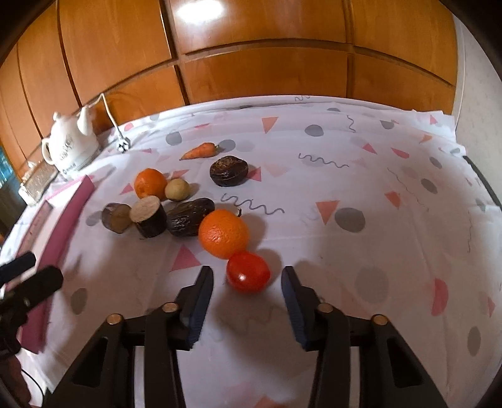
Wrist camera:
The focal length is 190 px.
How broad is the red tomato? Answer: To grasp the red tomato, the gripper must open about 3.0 centimeters.
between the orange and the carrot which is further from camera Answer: Depth comparison of the orange and the carrot: the farther is the carrot.
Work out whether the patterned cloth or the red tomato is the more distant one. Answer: Of the patterned cloth and the red tomato, the more distant from the viewpoint is the patterned cloth.
